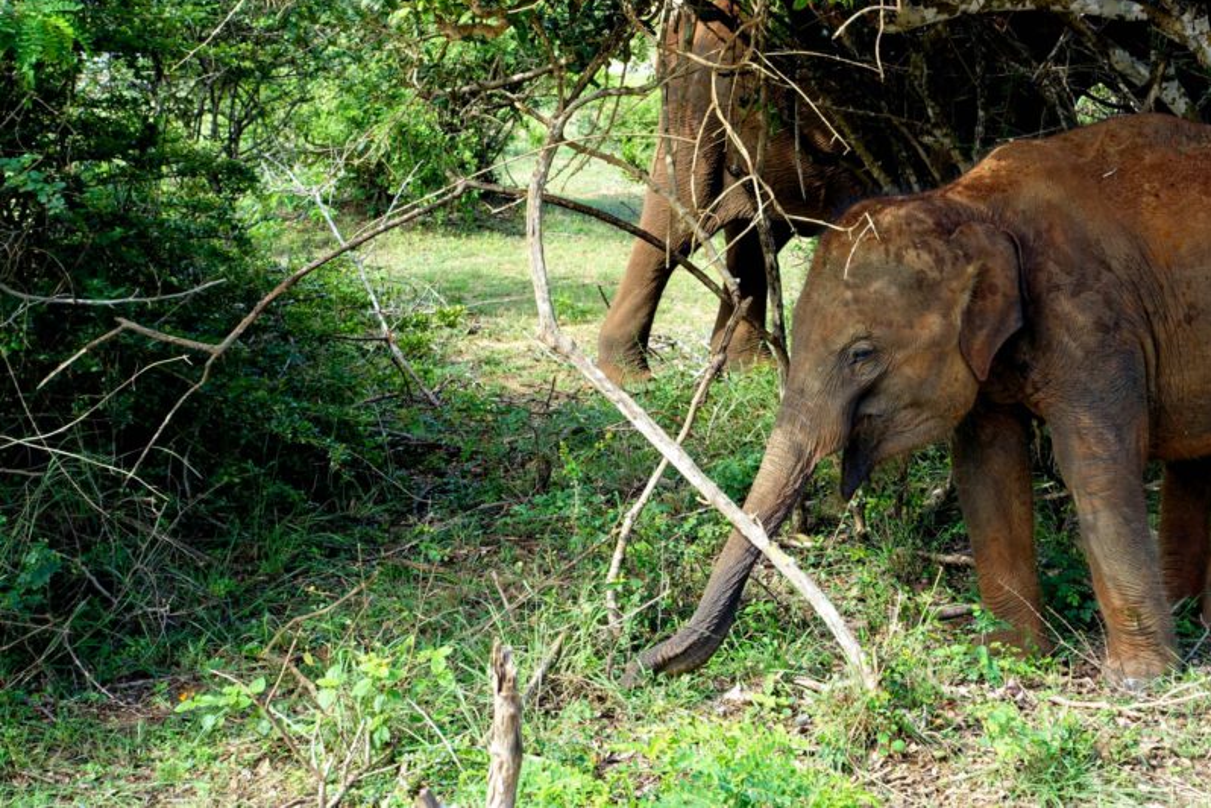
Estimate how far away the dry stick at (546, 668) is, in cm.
526.4
